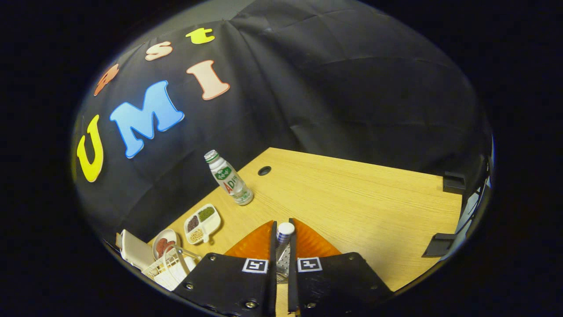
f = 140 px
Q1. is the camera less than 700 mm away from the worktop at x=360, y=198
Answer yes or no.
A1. yes

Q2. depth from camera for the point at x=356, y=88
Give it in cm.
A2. about 50.8 cm

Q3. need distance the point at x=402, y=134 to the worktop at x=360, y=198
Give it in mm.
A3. about 485 mm

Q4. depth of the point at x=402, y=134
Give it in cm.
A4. about 47.7 cm

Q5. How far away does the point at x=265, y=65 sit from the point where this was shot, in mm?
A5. about 666 mm

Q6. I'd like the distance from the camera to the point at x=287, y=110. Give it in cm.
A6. about 80.2 cm

